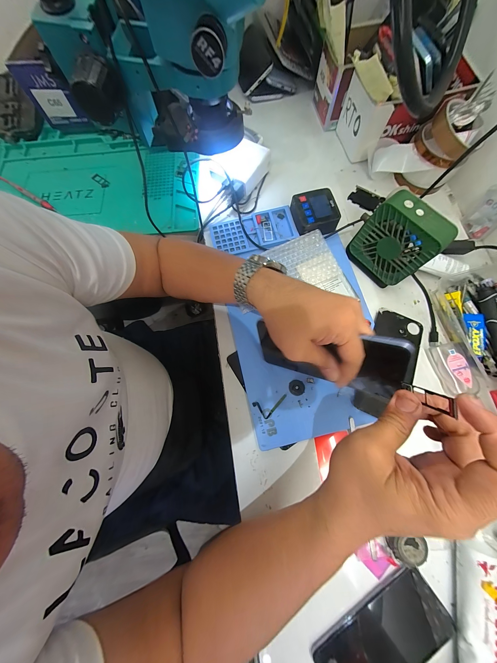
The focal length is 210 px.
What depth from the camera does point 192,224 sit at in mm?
392

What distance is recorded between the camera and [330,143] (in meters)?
0.436

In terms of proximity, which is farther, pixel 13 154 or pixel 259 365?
pixel 13 154

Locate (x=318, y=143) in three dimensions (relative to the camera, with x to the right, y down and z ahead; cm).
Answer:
(14.5, -39.1, 44.1)

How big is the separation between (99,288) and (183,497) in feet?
1.432

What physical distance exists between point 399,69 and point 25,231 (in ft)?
1.518

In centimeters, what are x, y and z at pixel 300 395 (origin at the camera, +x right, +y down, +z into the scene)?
(7.6, 9.3, 30.9)

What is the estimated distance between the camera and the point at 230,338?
1.128ft

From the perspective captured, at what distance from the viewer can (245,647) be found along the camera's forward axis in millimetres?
199

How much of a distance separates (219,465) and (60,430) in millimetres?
355

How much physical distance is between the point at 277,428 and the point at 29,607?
0.255 m

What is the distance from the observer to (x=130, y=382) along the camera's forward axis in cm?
36.9

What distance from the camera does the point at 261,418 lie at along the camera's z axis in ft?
0.998

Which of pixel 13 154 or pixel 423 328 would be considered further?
pixel 13 154

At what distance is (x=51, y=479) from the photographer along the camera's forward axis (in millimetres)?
180

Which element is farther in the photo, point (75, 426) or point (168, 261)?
point (168, 261)

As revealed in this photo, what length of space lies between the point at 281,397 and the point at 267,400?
0.068 ft

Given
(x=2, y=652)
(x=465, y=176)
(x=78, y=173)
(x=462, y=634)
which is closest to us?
(x=2, y=652)

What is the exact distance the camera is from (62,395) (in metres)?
0.182

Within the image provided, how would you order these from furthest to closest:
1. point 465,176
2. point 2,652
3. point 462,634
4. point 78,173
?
point 78,173 > point 465,176 > point 462,634 > point 2,652

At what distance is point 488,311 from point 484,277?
6.6cm

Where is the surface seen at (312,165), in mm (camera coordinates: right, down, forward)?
(128, -334, 425)

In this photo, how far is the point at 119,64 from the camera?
0.250 metres
